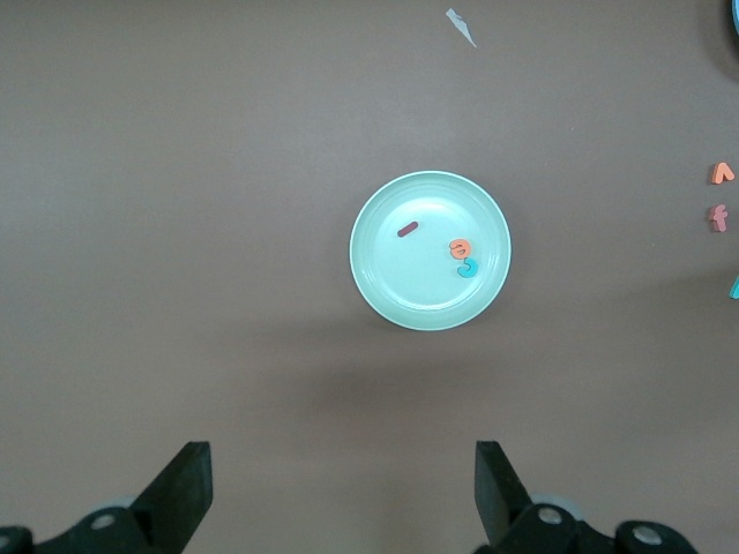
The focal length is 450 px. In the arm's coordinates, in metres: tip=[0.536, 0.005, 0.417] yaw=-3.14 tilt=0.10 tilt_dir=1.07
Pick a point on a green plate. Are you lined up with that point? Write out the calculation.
Green plate: at (398, 278)
Where the gripper would land: (380, 274)
Offset right in the picture ≈ 0.023 m
Offset up in the picture ≈ -0.007 m
Picture right, in the arm's axes = (cos(yaw), sin(yaw)) = (cos(-3.14), sin(-3.14)) = (-1.000, -0.002)
Picture up, in the arm's axes = (-sin(yaw), cos(yaw)) = (0.002, -1.000)
Move = offset right × picture right + offset up × picture up = 0.023 × (-1.000, -0.002) + (-0.007) × (0.002, -1.000) = (-0.023, 0.007) m
New position = tip + move = (0.536, 0.005) + (-0.023, 0.007) = (0.513, 0.012) m
Length of the move = √((-0.023)² + 0.007²) = 0.024 m
Lined up (within 0.02 m)? 0.024 ≥ 0.02, so no
